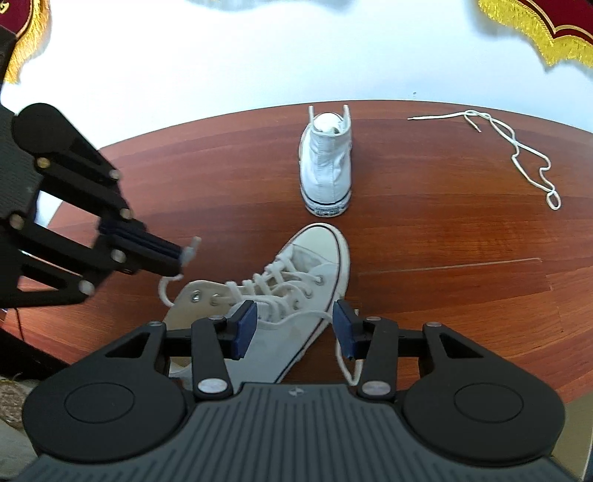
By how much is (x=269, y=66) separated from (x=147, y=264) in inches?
23.30

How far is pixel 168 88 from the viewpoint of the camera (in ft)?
1.960

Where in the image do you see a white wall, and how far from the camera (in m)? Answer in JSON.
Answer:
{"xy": [259, 66], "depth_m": 0.561}

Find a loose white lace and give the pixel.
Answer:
[519, 152]

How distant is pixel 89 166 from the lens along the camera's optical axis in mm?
128

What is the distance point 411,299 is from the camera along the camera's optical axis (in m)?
0.304

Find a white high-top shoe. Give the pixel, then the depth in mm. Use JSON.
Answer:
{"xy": [296, 285], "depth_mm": 271}

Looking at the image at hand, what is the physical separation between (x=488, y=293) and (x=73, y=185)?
421 mm

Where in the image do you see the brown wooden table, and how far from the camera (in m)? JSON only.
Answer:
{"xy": [444, 296], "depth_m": 0.298}

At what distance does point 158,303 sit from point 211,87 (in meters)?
0.542

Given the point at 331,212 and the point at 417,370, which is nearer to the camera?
the point at 417,370

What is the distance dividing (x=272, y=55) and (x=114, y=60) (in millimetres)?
434

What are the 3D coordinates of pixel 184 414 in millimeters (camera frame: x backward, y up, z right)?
(-45, -35, -22)

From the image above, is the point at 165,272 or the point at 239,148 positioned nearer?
the point at 165,272

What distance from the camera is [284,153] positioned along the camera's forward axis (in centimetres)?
51.1

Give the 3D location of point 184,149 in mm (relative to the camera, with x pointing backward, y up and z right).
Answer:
(-585, 214, -255)

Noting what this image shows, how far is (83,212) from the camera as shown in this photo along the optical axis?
0.519m

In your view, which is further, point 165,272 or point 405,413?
point 165,272

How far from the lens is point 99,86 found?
560 mm

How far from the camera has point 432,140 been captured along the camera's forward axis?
0.484 meters

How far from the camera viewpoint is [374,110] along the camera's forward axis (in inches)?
22.71
